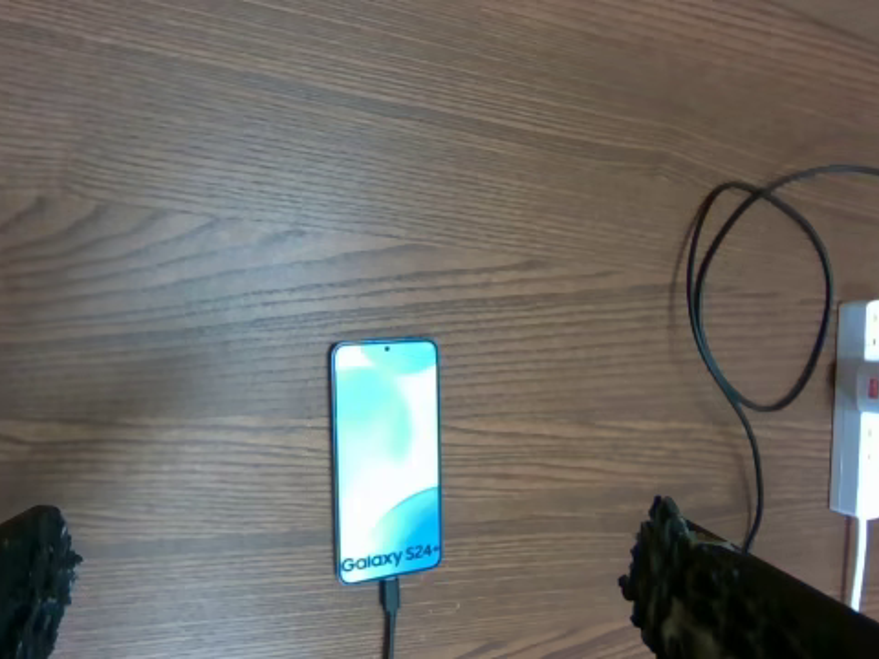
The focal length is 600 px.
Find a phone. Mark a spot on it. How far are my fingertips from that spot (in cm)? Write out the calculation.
Where the fingertips would meet: at (355, 541), depth ~ 9.5 cm
Phone: at (387, 418), depth ~ 39.2 cm
Forward = object depth - fingertip depth = 39.2 - 9.5 = 29.7 cm
Right of the fingertips ~ 1.8 cm
Down from the fingertips ~ 2.4 cm
Total distance = sqrt(forward**2 + right**2 + down**2) = sqrt(29.7**2 + 1.8**2 + 2.4**2) = 29.9 cm
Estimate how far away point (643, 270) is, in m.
0.48
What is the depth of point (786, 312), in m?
0.55
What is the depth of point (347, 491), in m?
0.39
